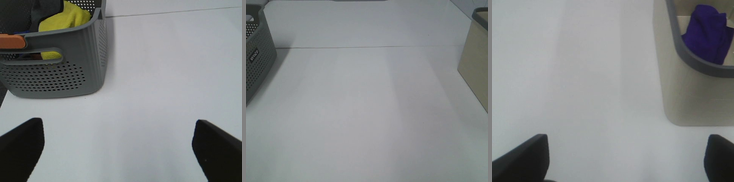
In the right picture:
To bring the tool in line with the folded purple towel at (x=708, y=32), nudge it right.
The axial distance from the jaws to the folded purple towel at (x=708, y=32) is 0.371m.
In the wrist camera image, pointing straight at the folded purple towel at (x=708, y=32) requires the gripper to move up.
